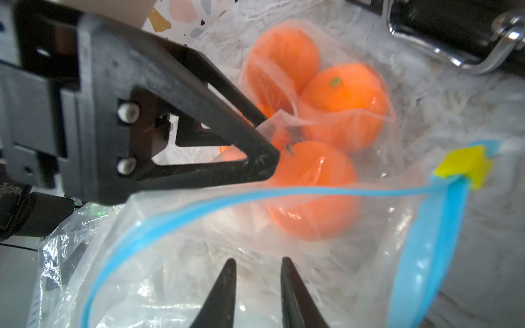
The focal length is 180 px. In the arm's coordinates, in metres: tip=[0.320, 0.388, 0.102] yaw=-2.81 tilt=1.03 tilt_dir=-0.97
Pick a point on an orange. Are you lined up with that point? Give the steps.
Orange: at (345, 91)
Spot straight below the gripper: (296, 270)
Offset right in the image ~ 0.065 m
Offset up in the image ~ 0.124 m
Image right, in the arm's axes = (cos(yaw), sin(yaw)) = (cos(-2.81), sin(-2.81)) = (-0.946, -0.326)
Image up, in the arm's axes = (-sin(yaw), cos(yaw)) = (0.326, -0.946)
Move = offset right * image right + offset up * image up = 0.065 * (-0.946, -0.326) + 0.124 * (0.326, -0.946) = (-0.021, -0.138) m
Goal = tip + move = (0.320, 0.388) + (-0.021, -0.138) = (0.299, 0.250) m
Length of the move = sqrt((-0.021)**2 + (-0.138)**2) = 0.140 m
Lined up (within 0.02 m)? 0.140 >= 0.02, so no
